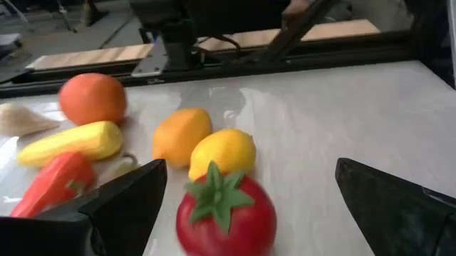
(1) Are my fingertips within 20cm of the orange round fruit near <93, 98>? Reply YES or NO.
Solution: NO
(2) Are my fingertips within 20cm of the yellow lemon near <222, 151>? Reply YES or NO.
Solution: YES
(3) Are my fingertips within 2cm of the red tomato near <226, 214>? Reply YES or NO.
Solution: NO
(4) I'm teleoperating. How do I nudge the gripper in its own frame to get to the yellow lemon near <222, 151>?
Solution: 1.7cm left, 2.6cm down and 7.6cm forward
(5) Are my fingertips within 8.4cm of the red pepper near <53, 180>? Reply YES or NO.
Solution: NO
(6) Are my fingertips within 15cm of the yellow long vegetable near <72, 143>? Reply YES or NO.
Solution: NO
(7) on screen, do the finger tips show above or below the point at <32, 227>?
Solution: above
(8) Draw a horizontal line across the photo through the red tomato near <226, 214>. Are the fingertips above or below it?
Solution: above
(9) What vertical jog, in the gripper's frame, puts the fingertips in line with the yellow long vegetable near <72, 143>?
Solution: 4.1cm down
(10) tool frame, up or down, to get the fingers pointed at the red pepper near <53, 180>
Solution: down
